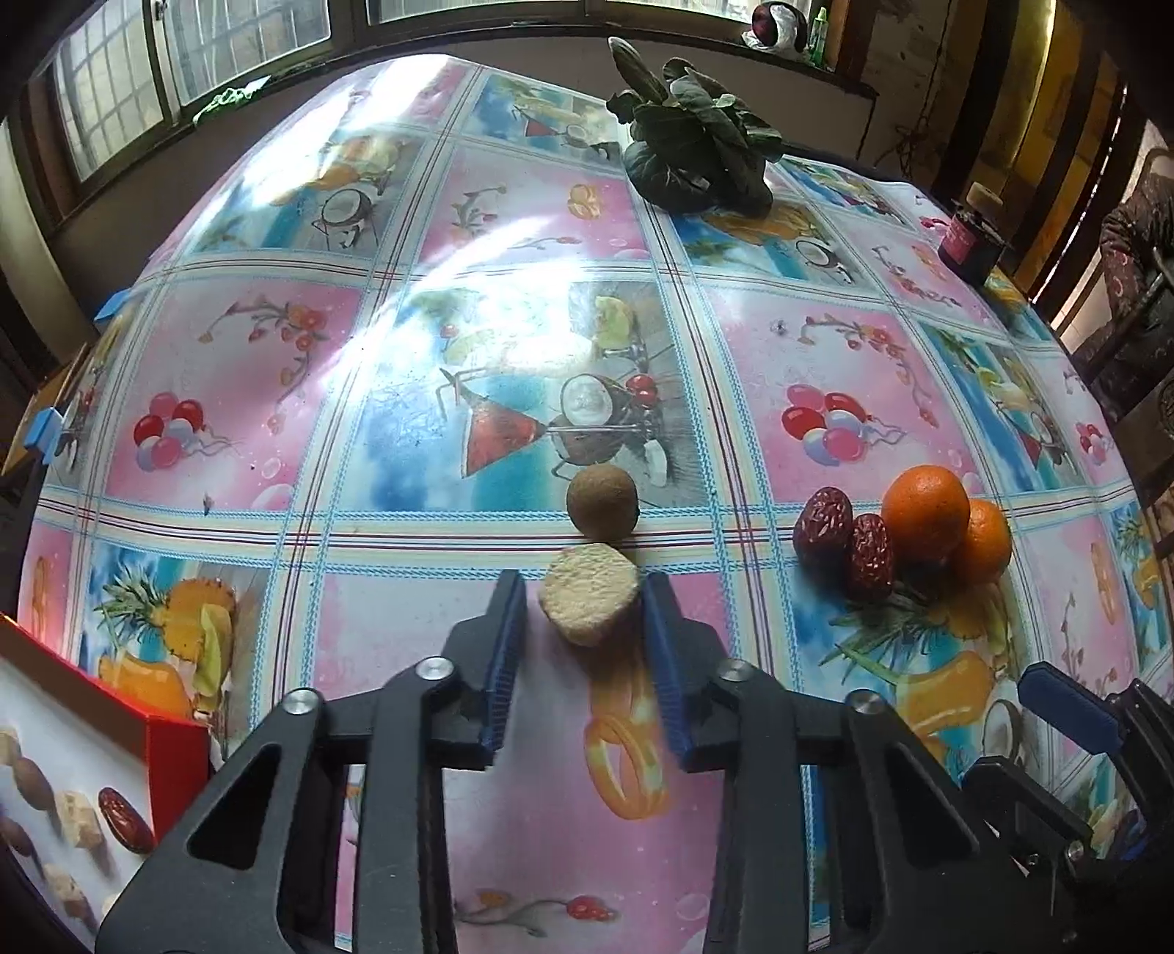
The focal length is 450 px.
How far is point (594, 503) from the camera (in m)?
0.12
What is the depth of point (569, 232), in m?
0.23
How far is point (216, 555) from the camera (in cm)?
12.9
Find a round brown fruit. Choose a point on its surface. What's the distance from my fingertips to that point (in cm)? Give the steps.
Where the fingertips would meet: at (581, 597), depth ≈ 13.1 cm
Round brown fruit: at (602, 501), depth ≈ 12.4 cm
Forward = object depth - fingertip depth = 12.4 - 13.1 = -0.7 cm
Right of the fingertips ≈ 0.6 cm
Down from the fingertips ≈ -2.9 cm
Distance = √(forward² + right² + down²) = √((-0.7)² + 0.6² + (-2.9)²) = 3.0 cm
